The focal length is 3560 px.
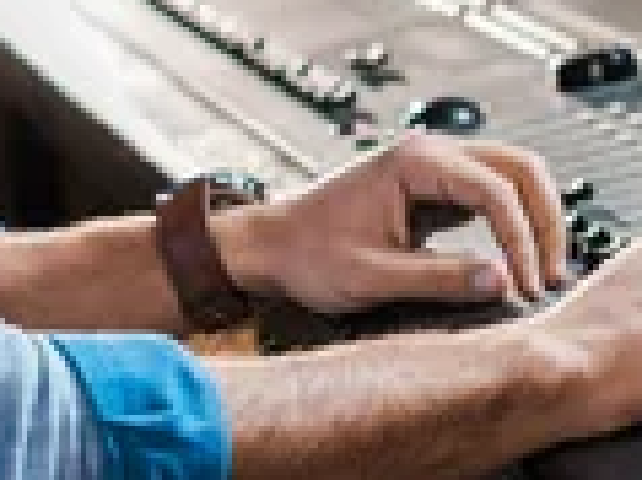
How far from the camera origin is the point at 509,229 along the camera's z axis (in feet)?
6.88

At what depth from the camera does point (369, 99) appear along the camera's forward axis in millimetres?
2726

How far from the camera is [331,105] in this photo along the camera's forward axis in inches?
107

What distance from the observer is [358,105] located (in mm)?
2709

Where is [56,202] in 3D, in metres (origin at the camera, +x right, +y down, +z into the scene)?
(-0.33, -0.05, 4.41)

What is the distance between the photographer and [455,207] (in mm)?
2177

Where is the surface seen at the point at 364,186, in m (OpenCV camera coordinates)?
(0.03, -0.03, 2.19)

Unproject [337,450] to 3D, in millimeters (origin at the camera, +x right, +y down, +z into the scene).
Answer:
(8, 103, 1737)

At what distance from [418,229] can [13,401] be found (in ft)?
2.07

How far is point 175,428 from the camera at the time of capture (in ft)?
5.47

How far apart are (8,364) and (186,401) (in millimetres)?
107

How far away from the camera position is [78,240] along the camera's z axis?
2.35 m

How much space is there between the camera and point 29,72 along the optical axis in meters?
3.08

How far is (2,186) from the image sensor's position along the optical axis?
464 cm
